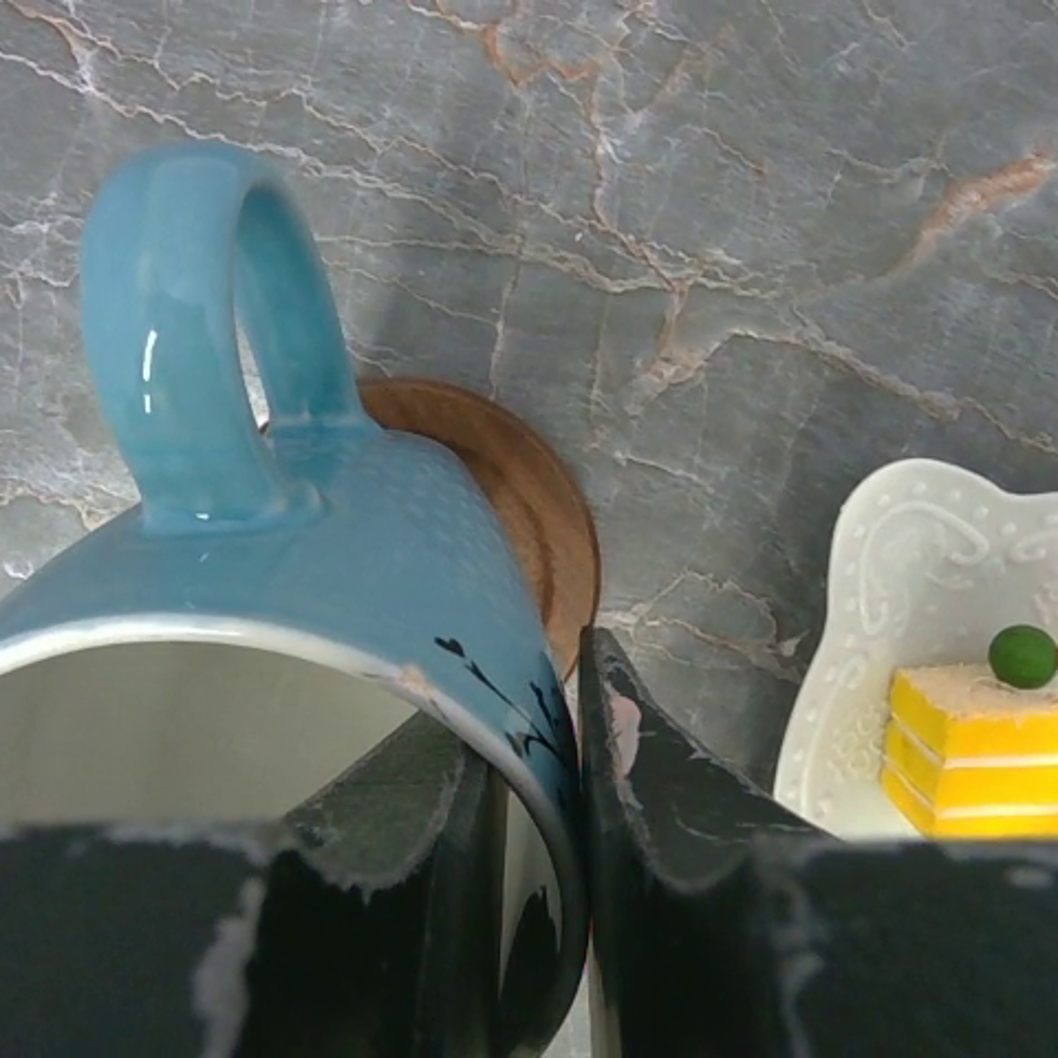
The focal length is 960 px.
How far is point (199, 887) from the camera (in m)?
0.033
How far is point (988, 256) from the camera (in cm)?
21.5
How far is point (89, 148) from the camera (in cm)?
19.7
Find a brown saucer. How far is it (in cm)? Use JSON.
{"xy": [433, 408], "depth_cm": 20.5}
